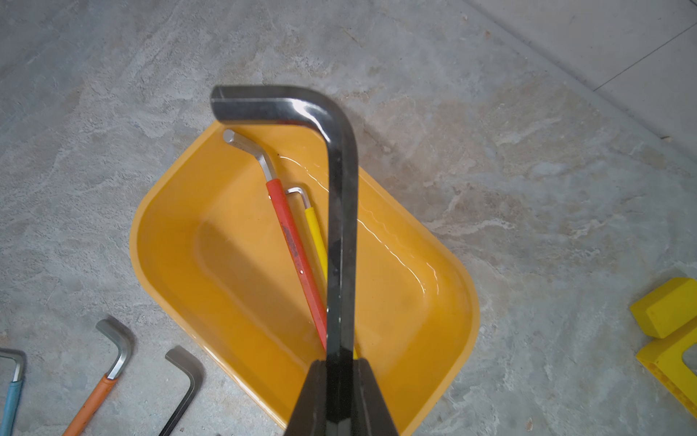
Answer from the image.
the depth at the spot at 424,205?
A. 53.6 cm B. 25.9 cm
B.
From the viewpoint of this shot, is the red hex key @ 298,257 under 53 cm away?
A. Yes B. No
A.
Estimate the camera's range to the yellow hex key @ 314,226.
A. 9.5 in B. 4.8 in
A.
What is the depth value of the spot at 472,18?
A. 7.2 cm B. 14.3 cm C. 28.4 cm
C.
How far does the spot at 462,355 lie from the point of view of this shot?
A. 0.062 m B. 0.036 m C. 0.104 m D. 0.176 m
D.
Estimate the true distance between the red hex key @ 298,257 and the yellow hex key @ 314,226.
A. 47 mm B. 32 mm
B.
